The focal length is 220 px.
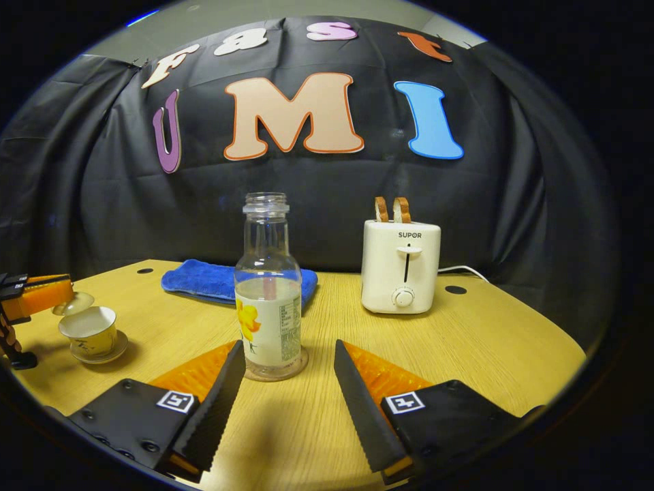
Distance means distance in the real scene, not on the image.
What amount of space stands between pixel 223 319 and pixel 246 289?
0.19 m

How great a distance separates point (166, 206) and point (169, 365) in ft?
2.05

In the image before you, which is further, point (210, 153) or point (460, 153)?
point (210, 153)

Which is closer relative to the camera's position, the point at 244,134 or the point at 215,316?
the point at 215,316

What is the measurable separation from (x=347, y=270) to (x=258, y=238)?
0.44 meters

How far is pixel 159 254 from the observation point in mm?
629

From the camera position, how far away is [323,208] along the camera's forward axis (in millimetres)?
539

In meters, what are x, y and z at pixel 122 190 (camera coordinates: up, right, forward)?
(0.273, -0.821, 0.567)

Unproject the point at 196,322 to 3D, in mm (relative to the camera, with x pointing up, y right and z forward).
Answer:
(-136, -197, 271)

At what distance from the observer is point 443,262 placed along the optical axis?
54.0 centimetres

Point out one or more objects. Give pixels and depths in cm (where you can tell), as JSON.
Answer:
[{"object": "toaster", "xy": [401, 266], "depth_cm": 31.1}, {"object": "bottle", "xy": [268, 300], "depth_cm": 15.9}, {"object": "cup", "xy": [90, 331]}]

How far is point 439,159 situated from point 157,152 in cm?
87.4

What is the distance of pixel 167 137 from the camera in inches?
18.90

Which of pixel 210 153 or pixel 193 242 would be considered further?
pixel 193 242

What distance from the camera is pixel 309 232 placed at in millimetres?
559

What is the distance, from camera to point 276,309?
162 millimetres

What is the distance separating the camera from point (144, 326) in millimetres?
225

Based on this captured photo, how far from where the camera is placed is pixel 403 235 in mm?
303
